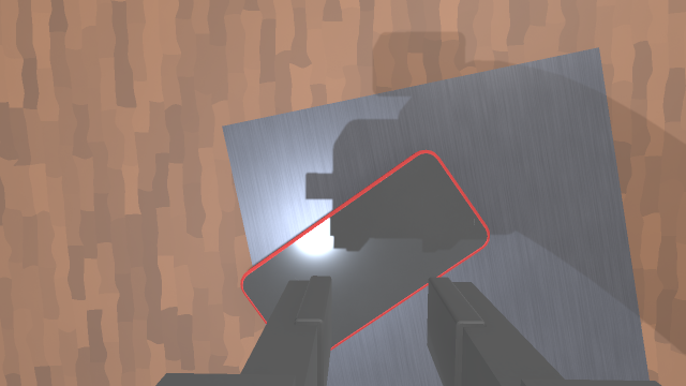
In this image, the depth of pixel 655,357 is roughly 9.5 in.
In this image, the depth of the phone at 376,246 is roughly 9.2 in.
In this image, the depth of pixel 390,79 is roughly 9.3 in.
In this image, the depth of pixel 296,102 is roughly 9.4 in.
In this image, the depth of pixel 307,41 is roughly 9.3 in.
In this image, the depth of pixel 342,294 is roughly 9.3 in.
